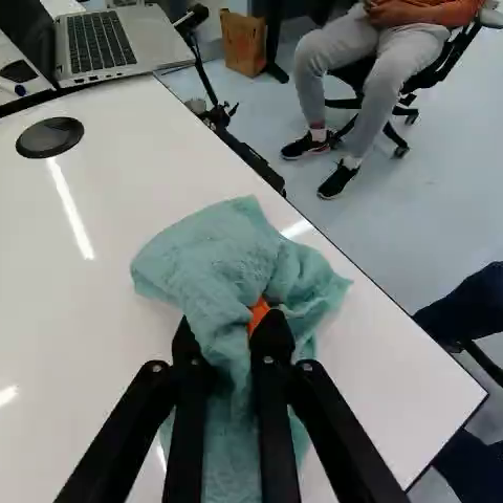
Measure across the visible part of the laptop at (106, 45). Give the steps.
Physical size: about 25.9 cm
Endpoints: (12, 42), (189, 48)
Apparent size = sqrt((189 - 12)^2 + (48 - 42)^2) = 177 px
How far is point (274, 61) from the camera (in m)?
1.88
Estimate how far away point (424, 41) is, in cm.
95.5
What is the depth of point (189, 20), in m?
0.71
